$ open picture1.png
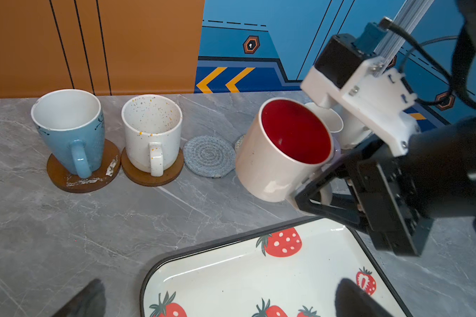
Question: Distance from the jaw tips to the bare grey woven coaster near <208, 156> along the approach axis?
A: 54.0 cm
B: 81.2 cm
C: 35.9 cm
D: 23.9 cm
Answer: C

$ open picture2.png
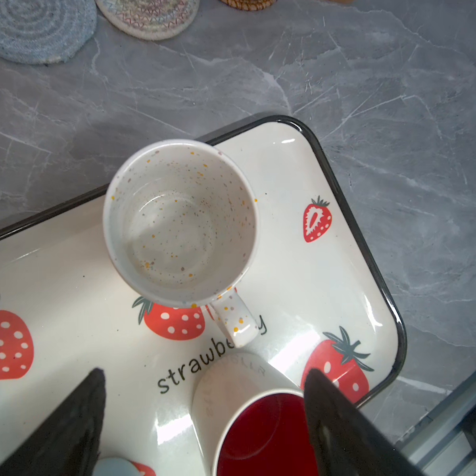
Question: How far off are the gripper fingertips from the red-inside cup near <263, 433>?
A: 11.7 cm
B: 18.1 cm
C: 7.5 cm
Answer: B

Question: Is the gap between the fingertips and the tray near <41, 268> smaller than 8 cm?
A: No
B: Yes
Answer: A

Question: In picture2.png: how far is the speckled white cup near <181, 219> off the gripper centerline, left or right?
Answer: Left 2.0 cm

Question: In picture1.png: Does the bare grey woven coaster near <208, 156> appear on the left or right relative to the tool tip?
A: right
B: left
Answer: B

